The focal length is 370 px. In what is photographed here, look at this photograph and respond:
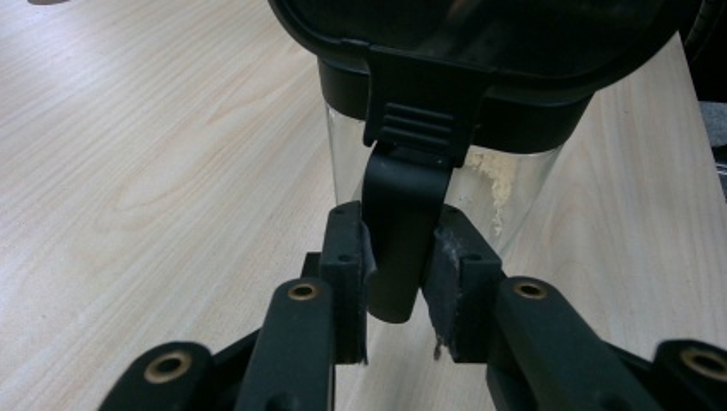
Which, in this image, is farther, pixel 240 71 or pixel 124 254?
pixel 240 71

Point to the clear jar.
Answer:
(429, 184)

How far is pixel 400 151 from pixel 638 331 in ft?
0.404

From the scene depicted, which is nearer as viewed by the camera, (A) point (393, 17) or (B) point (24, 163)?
(A) point (393, 17)

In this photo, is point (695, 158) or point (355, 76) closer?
point (355, 76)

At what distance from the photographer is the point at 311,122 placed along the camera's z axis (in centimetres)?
21.3

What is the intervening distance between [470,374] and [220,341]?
0.290 ft

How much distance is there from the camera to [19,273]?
153mm

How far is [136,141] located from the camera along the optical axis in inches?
8.06

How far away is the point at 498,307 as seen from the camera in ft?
0.216

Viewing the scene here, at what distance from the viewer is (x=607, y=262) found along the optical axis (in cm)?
15.2

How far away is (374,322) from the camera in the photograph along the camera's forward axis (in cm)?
13.8

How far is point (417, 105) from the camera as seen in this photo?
0.070 meters

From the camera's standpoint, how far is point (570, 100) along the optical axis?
0.216 ft

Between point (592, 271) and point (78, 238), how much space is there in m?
0.220

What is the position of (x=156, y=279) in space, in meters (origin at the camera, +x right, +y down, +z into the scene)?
(-0.084, 0.030, 0.150)

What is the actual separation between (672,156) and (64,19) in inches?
17.49

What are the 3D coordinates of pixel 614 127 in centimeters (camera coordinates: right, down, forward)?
(14.0, -4.4, 20.6)
